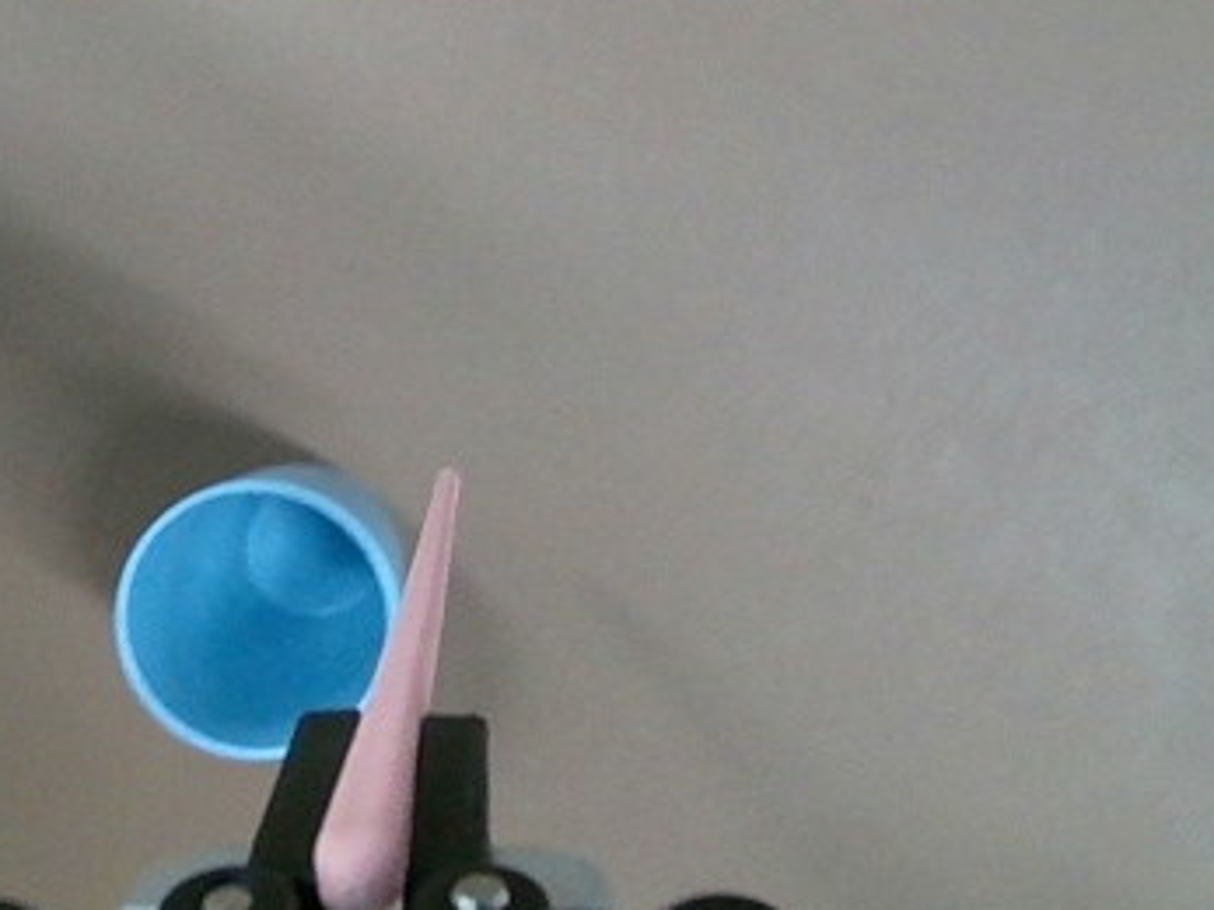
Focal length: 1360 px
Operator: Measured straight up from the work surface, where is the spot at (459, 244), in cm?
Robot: roughly 0.0 cm
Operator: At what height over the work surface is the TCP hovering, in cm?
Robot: roughly 30.6 cm
